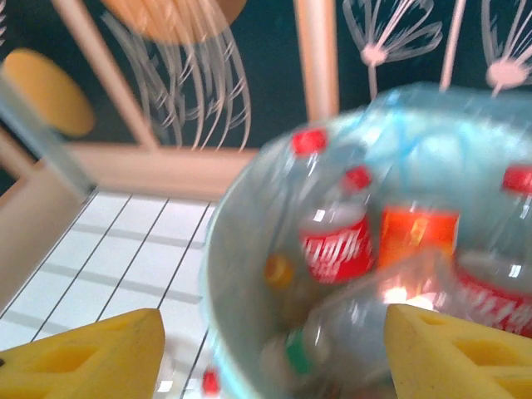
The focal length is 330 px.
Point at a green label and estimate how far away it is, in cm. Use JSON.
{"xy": [300, 362], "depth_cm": 23.7}
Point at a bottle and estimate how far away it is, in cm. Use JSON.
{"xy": [335, 234], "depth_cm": 26.7}
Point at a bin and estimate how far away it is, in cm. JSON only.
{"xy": [450, 145], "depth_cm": 27.3}
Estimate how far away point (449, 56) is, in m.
0.374
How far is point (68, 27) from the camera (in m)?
0.489
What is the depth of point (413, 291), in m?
0.216
